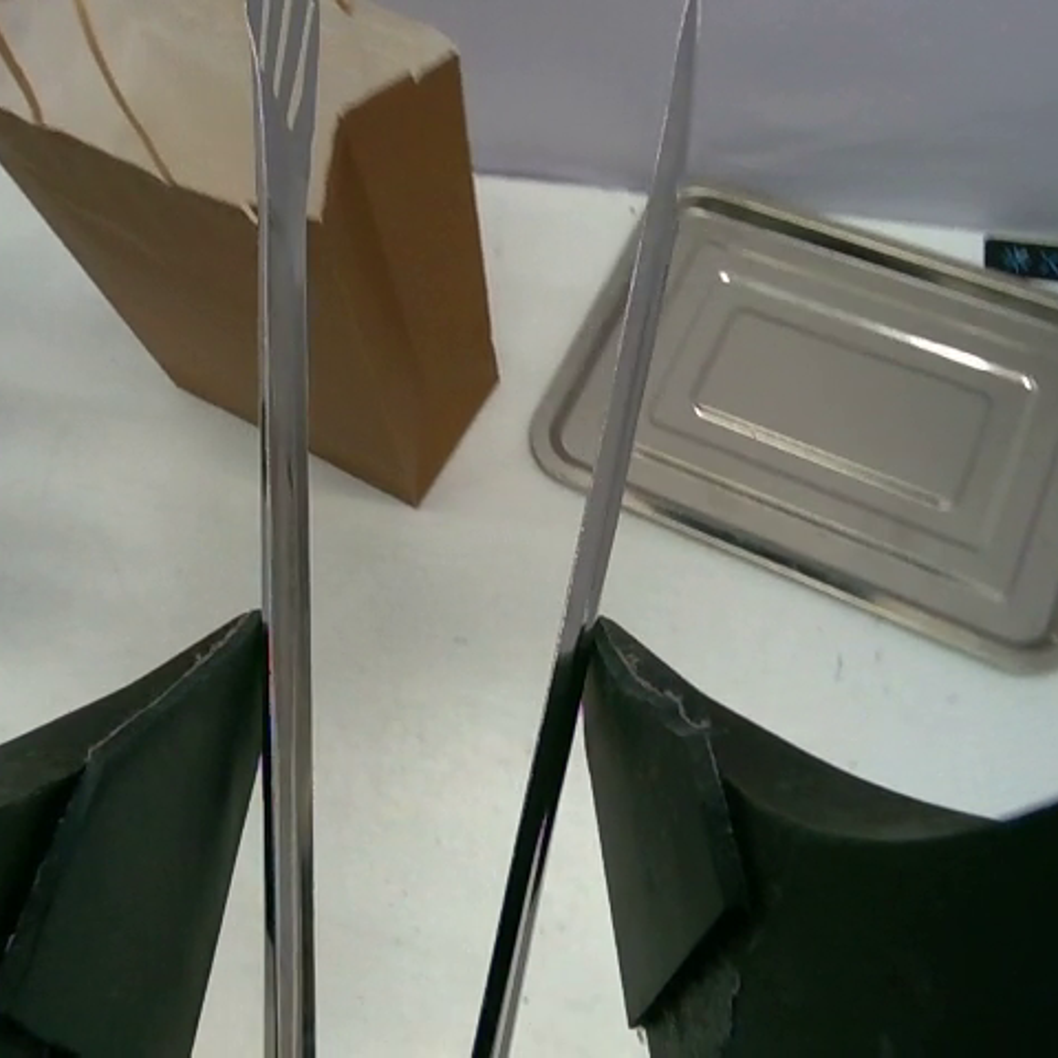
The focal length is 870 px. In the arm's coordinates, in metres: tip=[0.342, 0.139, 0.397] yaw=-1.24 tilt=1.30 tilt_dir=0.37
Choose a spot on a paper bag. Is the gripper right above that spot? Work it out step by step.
Paper bag: at (111, 104)
Going straight down, the gripper lands at: (534, 833)
Offset right in the picture ~ -0.159 m
Offset up in the picture ~ 0.268 m
Picture right, in the arm's axes = (cos(yaw), sin(yaw)) = (cos(-1.24), sin(-1.24)) = (0.325, -0.946)
Picture up, in the arm's axes = (-sin(yaw), cos(yaw)) = (0.946, 0.325)
Move = offset right * picture right + offset up * picture up = -0.159 * (0.325, -0.946) + 0.268 * (0.946, 0.325) = (0.202, 0.238) m
Target = tip + move = (0.342, 0.139) + (0.202, 0.238) = (0.544, 0.377) m
Distance to move = sqrt(0.202**2 + 0.238**2) = 0.312 m
Lined up (within 0.02 m)? 0.312 >= 0.02, so no
